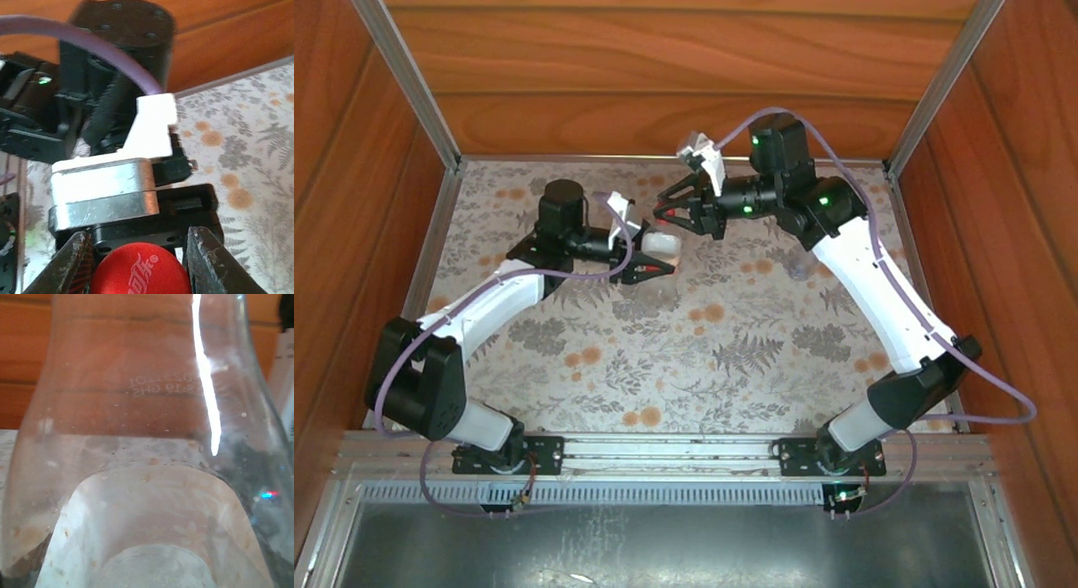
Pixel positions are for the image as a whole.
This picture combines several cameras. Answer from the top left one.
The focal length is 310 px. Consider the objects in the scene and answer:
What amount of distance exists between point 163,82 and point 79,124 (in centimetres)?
7.9

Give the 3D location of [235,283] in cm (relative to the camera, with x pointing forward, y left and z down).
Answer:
(6.4, -1.8, 2.7)

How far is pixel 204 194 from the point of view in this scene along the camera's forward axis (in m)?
0.19

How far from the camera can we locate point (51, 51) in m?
0.65

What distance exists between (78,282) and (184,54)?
2.361 feet

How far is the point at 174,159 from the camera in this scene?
13.5 cm

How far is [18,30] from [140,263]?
3.80 inches

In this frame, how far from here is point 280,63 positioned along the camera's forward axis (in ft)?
2.52

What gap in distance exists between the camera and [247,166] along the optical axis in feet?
1.90

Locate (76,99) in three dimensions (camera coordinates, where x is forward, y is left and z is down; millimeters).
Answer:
(212, 48, -33)

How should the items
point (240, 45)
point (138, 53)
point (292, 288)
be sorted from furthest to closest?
point (240, 45) > point (292, 288) > point (138, 53)

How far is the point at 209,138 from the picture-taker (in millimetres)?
640

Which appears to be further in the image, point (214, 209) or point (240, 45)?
point (240, 45)

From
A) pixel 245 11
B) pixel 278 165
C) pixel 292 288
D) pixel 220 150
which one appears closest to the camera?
pixel 292 288

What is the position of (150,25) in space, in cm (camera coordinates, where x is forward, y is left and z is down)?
(18.1, -0.2, -7.1)

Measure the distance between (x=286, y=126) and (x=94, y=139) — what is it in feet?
1.68

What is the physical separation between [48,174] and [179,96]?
365mm

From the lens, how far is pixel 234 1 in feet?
2.23

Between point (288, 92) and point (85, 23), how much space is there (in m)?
0.61

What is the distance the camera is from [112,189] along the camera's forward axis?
0.12 meters

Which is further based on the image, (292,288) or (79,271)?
(292,288)

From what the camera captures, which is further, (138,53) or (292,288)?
(292,288)

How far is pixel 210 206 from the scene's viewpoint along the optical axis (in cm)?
18.4
